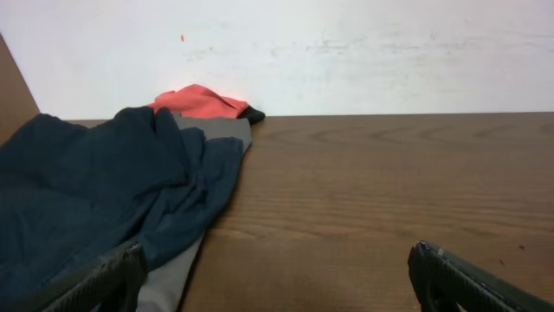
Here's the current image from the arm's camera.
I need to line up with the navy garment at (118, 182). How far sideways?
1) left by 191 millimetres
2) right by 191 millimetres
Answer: 1)
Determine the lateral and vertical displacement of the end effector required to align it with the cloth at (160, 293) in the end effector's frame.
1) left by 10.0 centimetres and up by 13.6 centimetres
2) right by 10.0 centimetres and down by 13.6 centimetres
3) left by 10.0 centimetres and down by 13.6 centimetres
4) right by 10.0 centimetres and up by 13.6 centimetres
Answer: 3)
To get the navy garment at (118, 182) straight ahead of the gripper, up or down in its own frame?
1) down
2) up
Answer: 1)
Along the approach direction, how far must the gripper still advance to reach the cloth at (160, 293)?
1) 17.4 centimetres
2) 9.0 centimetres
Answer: 2)
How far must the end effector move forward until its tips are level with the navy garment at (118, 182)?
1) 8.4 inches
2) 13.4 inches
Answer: 1)
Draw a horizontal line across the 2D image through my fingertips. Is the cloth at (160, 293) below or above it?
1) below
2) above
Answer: 1)
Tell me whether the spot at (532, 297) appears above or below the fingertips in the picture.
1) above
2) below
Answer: 2)
